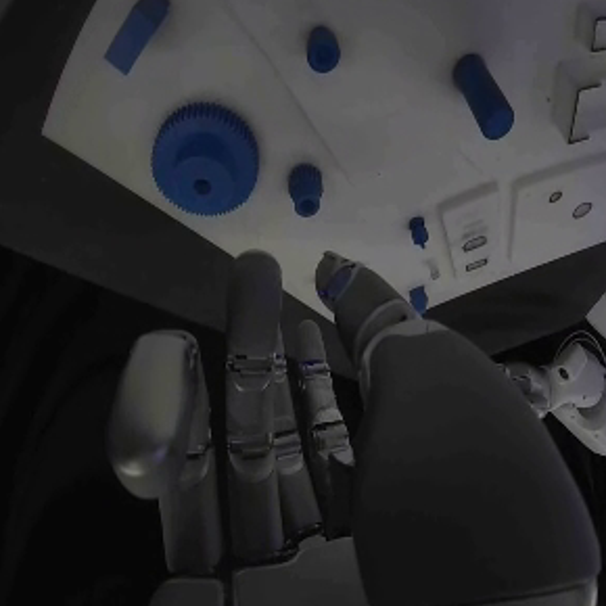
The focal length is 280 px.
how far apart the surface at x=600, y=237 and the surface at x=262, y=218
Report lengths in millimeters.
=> 386 millimeters
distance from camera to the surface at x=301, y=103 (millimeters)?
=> 131 millimeters
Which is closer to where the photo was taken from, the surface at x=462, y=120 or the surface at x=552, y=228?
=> the surface at x=462, y=120
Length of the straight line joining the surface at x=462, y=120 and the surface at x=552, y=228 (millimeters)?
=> 180 millimeters
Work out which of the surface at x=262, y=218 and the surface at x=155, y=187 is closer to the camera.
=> the surface at x=155, y=187
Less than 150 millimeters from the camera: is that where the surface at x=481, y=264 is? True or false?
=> false
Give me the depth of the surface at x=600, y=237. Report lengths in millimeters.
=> 214 millimeters
